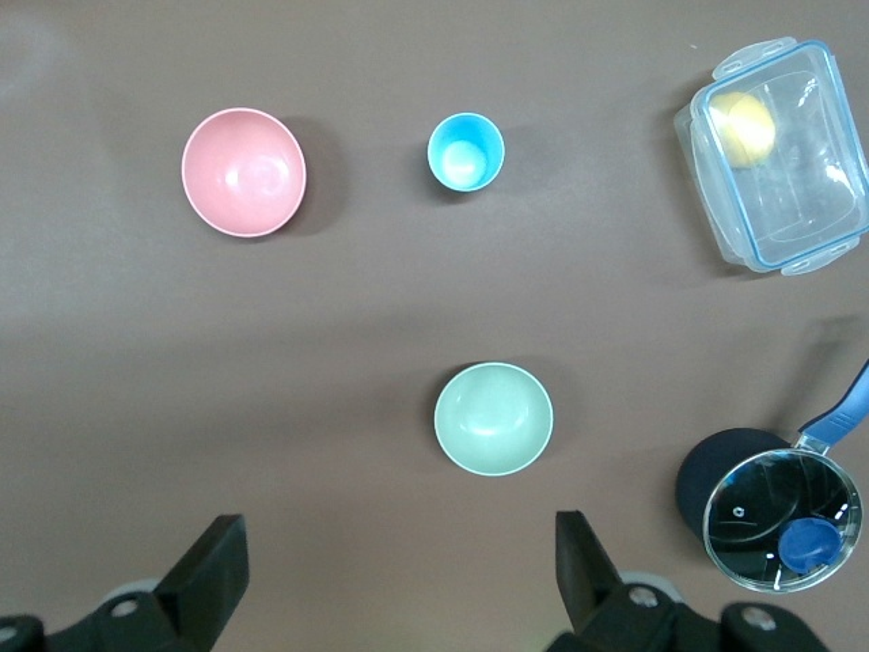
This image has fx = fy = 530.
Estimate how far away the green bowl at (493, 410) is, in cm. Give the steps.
Real size ≈ 13.7 cm
Edge pixels: (452, 459), (534, 378)
Size in the image = √((534 − 452)² + (459 − 378)²) = 115 px
Depth = focal length × real size / size in the image = 530 × 13.7 / 115 = 63.1 cm
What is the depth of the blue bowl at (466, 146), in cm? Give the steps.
Real size ≈ 8.2 cm
Edge pixels: (466, 113), (466, 190)
Size in the image = 190 − 113 = 77 px
Depth = focal length × real size / size in the image = 530 × 8.2 / 77 = 56.4 cm
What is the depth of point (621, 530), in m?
0.670
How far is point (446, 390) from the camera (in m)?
0.617
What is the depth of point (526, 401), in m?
0.638
